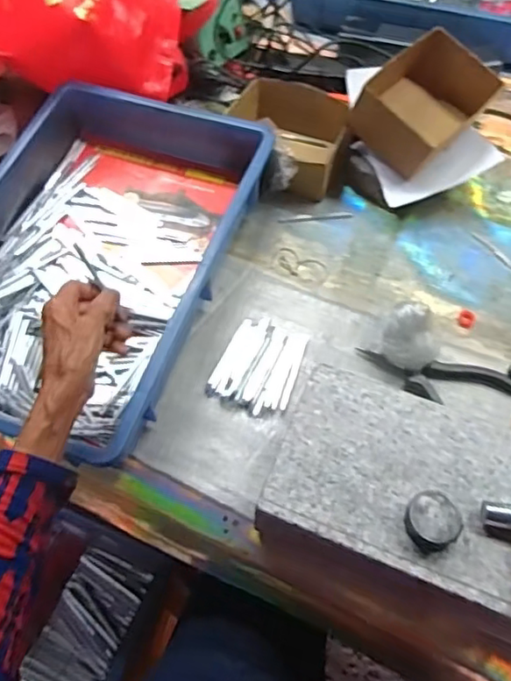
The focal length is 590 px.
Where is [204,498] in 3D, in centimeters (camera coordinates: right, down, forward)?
(-4.7, 14.4, 55.6)

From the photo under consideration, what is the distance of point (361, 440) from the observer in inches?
19.58

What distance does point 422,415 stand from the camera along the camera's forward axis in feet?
1.661

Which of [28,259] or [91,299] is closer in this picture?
[91,299]

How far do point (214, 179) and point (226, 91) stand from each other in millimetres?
198

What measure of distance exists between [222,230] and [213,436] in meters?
0.211

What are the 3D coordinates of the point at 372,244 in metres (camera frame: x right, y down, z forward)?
(0.140, -0.115, 0.699)

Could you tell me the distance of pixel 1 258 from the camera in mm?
678

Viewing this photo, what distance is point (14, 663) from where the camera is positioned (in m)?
0.404

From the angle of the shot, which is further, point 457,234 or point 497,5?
point 497,5

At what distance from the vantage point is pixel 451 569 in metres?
0.447

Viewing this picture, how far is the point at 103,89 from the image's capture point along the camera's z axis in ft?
2.391

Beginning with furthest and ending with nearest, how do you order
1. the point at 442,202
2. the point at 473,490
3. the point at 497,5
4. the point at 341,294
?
the point at 497,5, the point at 442,202, the point at 341,294, the point at 473,490

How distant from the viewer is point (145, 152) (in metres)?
0.767

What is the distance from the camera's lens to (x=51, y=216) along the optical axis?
0.711 meters

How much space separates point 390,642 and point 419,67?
2.052ft

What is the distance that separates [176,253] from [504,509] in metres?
0.431

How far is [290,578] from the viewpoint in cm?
54.5

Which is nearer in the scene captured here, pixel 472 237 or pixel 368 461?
pixel 368 461

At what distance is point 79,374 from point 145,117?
41.5 centimetres

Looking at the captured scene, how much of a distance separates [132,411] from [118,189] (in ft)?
1.122

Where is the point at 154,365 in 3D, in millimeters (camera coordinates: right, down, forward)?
(-92, 22, 537)

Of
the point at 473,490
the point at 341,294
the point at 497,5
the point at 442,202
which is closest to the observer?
the point at 473,490
